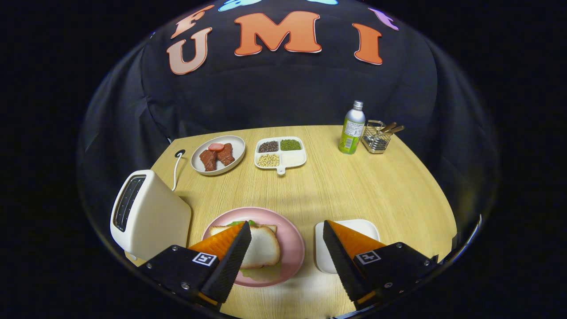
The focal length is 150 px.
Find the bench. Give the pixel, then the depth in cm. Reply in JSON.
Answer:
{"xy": [354, 186], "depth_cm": 36.7}

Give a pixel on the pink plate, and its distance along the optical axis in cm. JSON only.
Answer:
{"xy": [294, 248], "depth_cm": 23.1}

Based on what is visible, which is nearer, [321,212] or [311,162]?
[321,212]

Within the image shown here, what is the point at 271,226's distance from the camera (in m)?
0.264

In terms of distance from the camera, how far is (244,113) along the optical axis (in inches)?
26.79

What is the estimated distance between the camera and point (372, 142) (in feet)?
1.510

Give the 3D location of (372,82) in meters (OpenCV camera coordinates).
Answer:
(0.423, -0.473, 0.508)

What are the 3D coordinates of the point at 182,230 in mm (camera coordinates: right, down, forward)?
(-227, 161, 223)

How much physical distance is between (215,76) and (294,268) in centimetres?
85.5

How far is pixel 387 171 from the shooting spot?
1.322 feet

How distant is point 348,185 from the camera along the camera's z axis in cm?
37.1

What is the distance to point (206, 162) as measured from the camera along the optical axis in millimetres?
423

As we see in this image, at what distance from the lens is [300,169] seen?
42.8 cm

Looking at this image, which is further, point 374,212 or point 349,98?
point 349,98

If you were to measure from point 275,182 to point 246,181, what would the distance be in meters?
0.081

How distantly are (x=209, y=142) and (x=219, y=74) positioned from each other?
1.303 ft

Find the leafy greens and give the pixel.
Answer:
[235,223]

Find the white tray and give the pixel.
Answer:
(354, 228)

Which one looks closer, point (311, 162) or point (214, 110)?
point (311, 162)

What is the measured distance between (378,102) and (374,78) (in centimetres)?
15.8

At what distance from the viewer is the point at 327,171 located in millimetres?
418

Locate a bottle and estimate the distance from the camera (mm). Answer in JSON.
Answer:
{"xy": [352, 127], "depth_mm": 401}

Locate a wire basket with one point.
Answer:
(376, 138)
